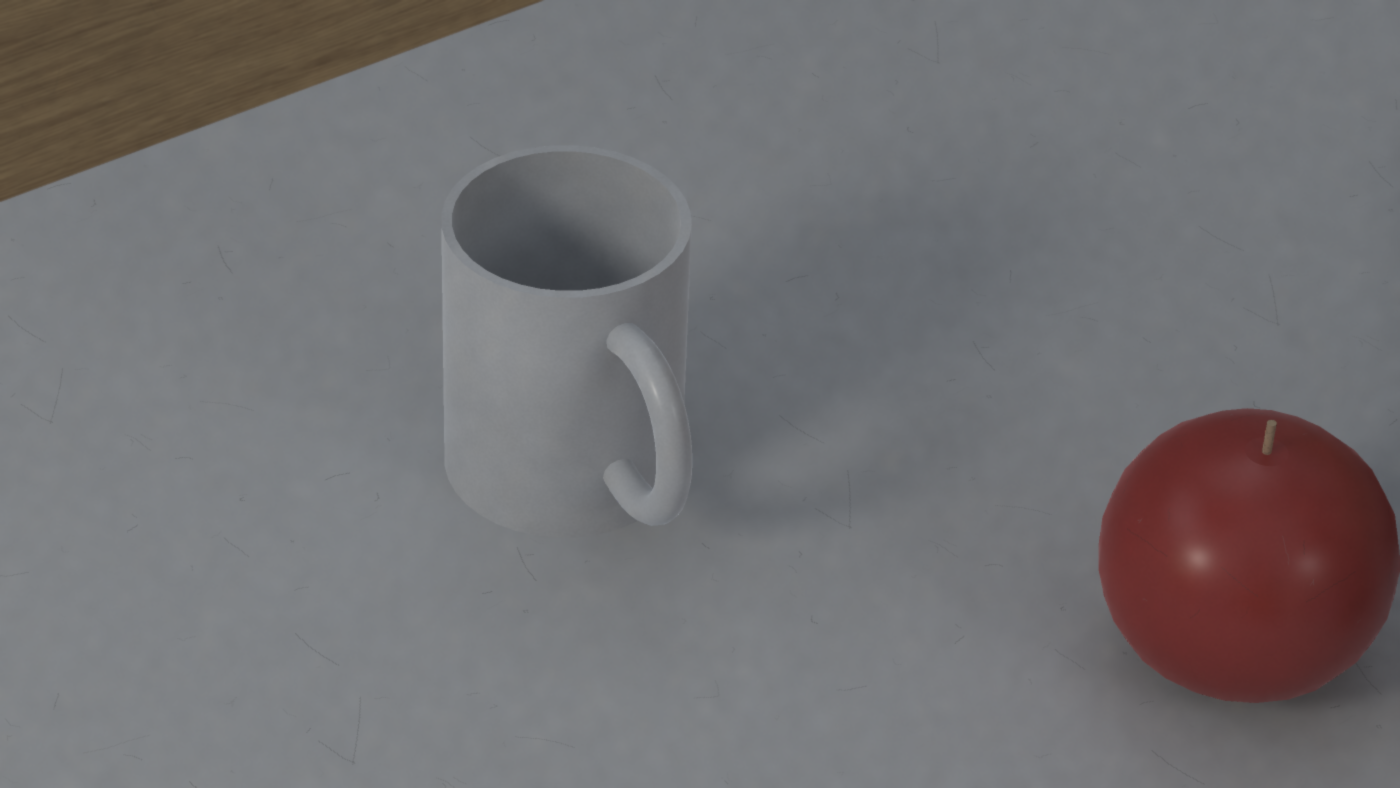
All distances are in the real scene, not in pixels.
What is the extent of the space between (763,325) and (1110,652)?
171mm

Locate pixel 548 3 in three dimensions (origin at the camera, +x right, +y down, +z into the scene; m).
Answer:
(-0.052, -0.135, 1.269)

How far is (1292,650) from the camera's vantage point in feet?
3.205

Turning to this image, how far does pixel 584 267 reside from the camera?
3.550 ft

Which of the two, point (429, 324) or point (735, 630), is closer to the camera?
point (735, 630)

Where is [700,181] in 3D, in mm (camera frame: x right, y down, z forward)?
(0, -69, 1194)

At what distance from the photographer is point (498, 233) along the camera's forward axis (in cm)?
106.5

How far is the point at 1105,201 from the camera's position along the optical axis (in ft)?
3.915

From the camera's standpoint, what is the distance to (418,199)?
1.181 meters

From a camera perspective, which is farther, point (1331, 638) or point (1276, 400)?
point (1276, 400)

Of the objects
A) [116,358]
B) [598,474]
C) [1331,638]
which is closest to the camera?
[1331,638]

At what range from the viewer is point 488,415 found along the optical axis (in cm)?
104.0

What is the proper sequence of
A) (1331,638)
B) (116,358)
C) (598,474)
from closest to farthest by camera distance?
(1331,638) < (598,474) < (116,358)

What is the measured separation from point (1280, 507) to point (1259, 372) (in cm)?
16.2

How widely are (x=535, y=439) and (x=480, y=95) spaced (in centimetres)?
22.1

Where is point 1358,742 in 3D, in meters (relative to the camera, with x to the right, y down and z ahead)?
(0.180, 0.096, 1.009)

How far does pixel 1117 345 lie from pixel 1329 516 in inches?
6.81

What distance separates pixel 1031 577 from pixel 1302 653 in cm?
10.2

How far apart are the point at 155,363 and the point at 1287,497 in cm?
35.2

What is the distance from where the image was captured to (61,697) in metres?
1.005

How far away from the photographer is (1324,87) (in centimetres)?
124.7

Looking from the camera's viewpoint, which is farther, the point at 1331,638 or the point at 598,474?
the point at 598,474

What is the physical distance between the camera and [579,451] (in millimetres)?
1040
